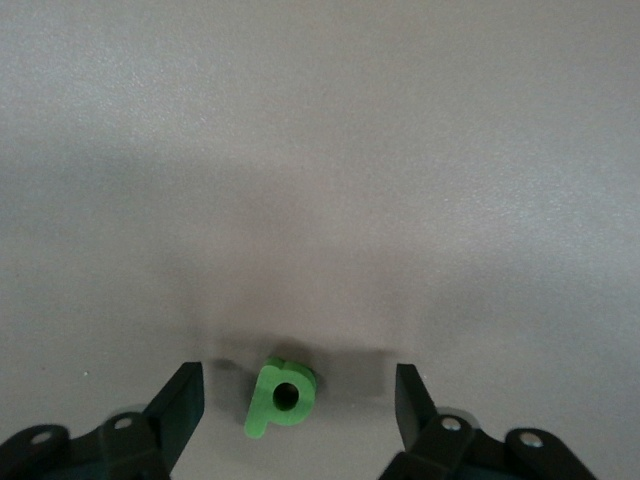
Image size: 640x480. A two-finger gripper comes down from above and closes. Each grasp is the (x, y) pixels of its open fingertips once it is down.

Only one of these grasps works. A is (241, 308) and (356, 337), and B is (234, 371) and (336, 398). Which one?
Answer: B

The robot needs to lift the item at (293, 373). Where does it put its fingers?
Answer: [[227, 383], [336, 413]]

